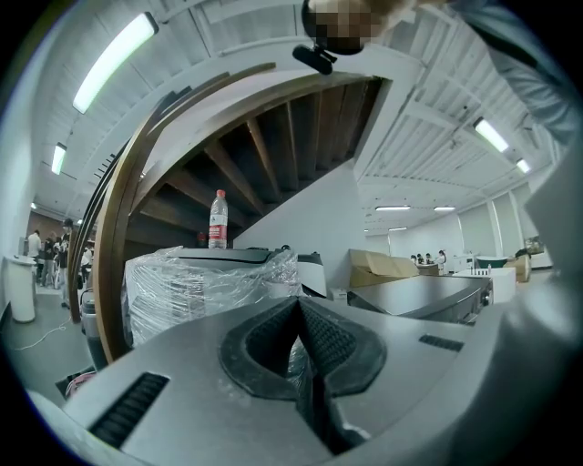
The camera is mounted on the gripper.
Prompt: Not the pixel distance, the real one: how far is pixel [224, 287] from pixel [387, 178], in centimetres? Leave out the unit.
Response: 318.1

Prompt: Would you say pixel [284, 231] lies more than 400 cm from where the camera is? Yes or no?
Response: No.

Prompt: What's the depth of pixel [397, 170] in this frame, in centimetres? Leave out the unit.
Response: 214.2

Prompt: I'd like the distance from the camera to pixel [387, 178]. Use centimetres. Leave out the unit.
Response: 238.1

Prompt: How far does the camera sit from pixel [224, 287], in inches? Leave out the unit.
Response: 11.7

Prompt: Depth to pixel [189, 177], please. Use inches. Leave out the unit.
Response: 28.6

